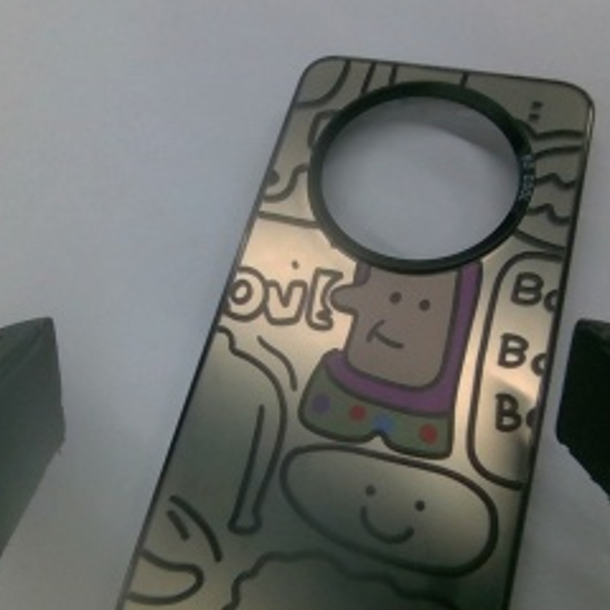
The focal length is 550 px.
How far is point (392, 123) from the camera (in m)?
0.16
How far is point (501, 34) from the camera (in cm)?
16.1
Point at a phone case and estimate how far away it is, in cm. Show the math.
Location: (344, 491)
Edge pixels: (215, 322), (546, 380)
Size in pixels = √((546 - 215)² + (380 - 322)²) = 336 px
Physical size ≈ 7.9 cm
Depth = focal length · physical size / size in pixels = 550 · 7.9 / 336 = 12.9 cm
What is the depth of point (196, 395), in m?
0.14
